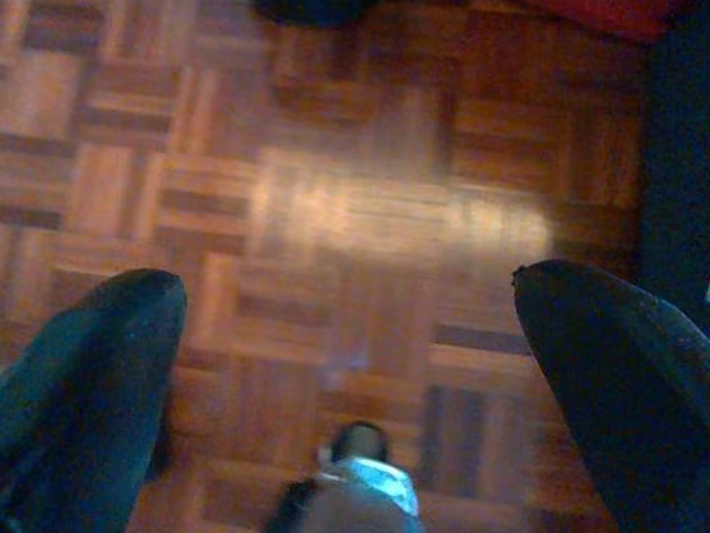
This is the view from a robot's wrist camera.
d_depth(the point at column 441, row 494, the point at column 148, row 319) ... 554 mm
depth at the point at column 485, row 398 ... 644 mm
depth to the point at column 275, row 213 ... 682 mm
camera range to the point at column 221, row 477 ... 648 mm
